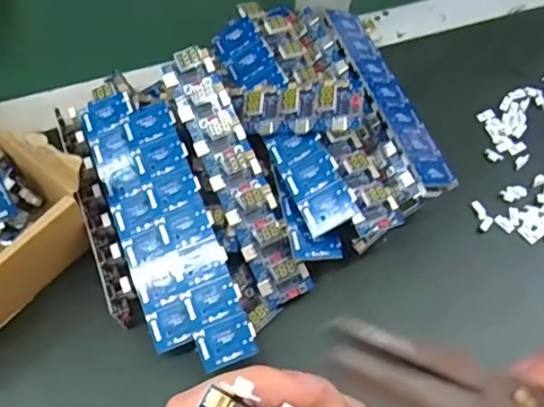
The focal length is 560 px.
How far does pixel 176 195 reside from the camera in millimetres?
308

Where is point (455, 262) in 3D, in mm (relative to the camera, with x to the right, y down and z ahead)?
(112, 36, 343)

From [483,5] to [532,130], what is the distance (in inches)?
5.05

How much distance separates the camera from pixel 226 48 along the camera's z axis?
1.146 ft

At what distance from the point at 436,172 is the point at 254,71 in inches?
4.85

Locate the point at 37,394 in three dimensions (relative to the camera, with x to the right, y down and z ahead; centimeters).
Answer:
(-12.3, 10.0, 29.5)

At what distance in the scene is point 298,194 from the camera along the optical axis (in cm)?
31.0

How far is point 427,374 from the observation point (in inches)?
5.73

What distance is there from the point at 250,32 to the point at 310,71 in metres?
0.048

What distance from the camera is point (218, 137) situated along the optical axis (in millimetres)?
316

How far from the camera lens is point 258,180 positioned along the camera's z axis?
318mm

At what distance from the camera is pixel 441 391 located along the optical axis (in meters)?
0.145

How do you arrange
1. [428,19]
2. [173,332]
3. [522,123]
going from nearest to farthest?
[173,332], [522,123], [428,19]

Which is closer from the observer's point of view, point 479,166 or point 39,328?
point 39,328

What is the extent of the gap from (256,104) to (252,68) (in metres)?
0.033

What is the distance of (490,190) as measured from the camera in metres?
0.360

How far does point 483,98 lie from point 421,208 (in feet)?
0.356

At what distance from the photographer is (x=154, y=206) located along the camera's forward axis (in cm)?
30.6

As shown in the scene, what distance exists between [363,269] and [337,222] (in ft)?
0.168

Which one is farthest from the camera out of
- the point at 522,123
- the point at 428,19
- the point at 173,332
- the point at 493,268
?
the point at 428,19

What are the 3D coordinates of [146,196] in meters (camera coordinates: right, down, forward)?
(-0.069, -0.004, 0.309)

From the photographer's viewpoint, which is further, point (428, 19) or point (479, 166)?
point (428, 19)

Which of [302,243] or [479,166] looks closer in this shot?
[302,243]
